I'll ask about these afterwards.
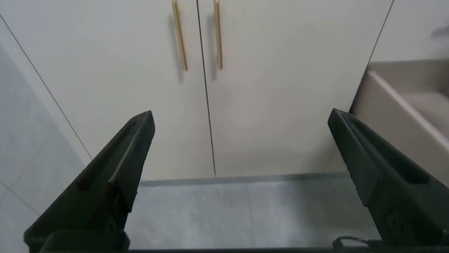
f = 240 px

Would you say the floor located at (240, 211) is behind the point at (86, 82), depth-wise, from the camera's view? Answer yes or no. Yes
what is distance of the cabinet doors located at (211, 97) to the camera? Approx. 0.625 meters
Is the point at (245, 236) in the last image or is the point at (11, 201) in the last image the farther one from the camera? The point at (245, 236) in the last image
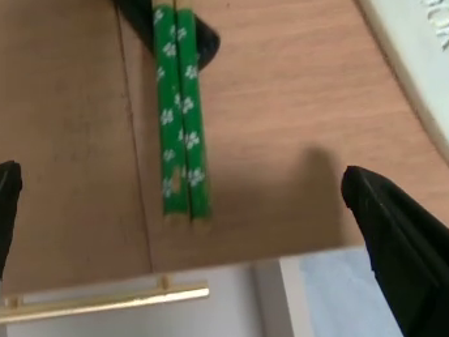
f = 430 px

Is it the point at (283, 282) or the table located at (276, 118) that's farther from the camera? The point at (283, 282)
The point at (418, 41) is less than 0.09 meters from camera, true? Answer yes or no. No
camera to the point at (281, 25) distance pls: Approx. 0.187 meters
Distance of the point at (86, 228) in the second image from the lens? Approx. 0.157 meters
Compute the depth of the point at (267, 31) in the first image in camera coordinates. Approx. 0.513 meters
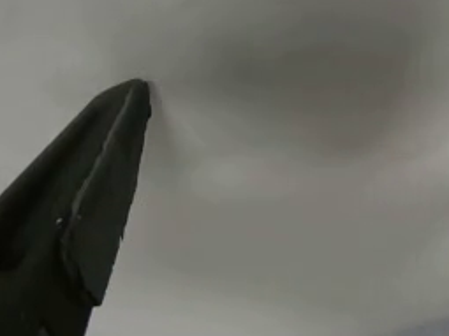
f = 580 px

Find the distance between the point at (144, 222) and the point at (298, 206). Approx. 0.053 meters
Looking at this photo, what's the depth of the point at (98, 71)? Approx. 0.131 meters
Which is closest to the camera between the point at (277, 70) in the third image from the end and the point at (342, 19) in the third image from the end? The point at (342, 19) in the third image from the end
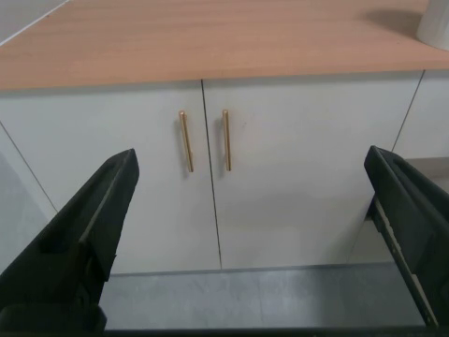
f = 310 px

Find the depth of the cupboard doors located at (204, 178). Approx. 0.707 meters
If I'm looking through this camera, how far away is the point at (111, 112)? Approx. 0.581 meters
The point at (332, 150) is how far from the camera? Approx. 0.661 meters
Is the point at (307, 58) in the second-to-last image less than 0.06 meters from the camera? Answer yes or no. No
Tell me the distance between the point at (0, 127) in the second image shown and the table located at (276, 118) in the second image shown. Approx. 0.111 meters
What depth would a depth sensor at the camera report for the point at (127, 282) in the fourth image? Approx. 1.066 meters
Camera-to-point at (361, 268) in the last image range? Approx. 1.051 meters
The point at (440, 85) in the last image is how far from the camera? Approx. 0.560 meters
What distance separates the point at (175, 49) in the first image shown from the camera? Approx. 0.531 meters
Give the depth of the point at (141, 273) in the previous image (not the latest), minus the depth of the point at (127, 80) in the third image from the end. 0.083 meters
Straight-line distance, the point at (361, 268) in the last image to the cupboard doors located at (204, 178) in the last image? Approx. 0.716 meters
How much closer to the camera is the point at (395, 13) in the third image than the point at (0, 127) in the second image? 0.039 meters
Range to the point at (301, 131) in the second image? Approx. 0.177 meters
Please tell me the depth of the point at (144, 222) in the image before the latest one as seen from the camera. Approx. 0.207 meters
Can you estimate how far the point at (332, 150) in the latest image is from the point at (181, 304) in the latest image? Approx. 0.707 meters
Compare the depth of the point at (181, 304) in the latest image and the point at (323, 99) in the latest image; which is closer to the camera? The point at (323, 99) in the latest image
